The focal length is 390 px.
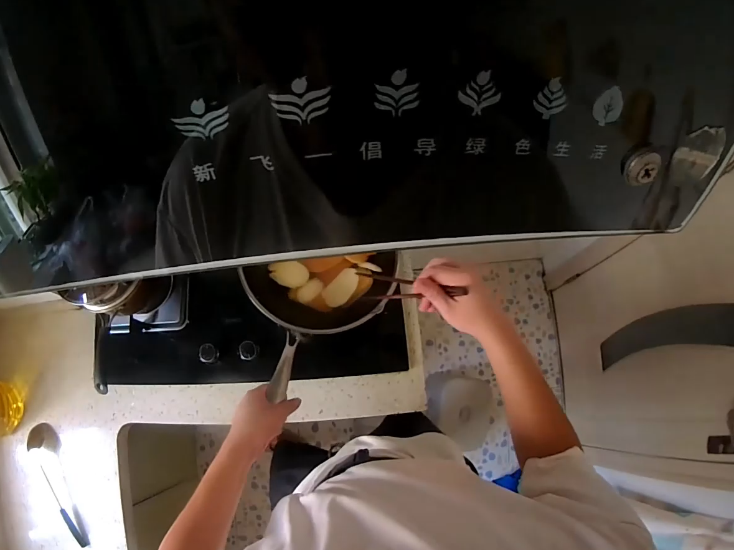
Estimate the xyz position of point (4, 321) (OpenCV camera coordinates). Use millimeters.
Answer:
(-1058, 131, 753)

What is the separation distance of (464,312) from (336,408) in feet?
1.38

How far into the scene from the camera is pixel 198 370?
3.090 feet

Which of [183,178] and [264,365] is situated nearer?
[183,178]

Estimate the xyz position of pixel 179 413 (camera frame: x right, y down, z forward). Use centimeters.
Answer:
(-41.5, 31.7, 75.4)

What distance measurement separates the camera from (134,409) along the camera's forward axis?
0.74 metres

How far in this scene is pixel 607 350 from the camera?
49.94 inches

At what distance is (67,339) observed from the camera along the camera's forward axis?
0.76 metres

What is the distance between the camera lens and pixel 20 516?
0.59 metres

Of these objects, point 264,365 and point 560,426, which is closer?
point 560,426

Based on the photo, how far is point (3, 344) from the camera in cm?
74.6

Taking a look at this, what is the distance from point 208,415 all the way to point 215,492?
366 millimetres

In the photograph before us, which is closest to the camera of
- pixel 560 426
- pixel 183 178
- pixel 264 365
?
pixel 183 178

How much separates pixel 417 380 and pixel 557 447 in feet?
1.30

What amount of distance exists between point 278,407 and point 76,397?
637mm

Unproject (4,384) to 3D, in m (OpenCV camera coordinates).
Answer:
(-1.030, 0.320, 0.708)

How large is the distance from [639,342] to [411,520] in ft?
4.59

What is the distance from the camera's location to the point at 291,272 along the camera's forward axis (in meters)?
0.71

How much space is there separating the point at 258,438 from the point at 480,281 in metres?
0.37

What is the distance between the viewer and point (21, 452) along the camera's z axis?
25.85 inches

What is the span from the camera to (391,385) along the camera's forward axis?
805 mm

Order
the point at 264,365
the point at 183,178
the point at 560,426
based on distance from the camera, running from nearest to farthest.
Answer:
the point at 183,178, the point at 560,426, the point at 264,365
